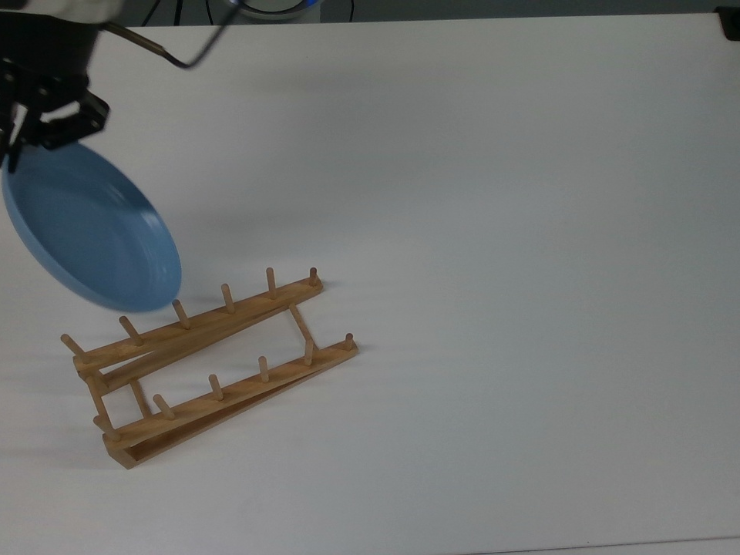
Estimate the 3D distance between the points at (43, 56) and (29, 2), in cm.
5.4
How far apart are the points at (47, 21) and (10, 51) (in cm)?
3.8
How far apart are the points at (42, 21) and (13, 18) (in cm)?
1.9
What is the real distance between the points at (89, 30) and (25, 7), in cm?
5.5
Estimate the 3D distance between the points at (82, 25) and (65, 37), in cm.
1.7
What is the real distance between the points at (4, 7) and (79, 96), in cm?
11.4
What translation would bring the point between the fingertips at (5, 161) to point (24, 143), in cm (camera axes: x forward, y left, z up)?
-2.9, -2.9, 1.0
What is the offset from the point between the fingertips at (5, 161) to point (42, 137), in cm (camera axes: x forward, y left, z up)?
-2.7, -4.3, 1.5
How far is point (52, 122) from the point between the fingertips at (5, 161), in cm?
6.0
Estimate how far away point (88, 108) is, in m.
0.555
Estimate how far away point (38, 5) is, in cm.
44.1
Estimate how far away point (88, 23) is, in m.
0.491
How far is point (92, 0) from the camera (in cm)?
45.6
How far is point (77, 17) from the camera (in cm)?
46.2
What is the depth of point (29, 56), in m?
0.484
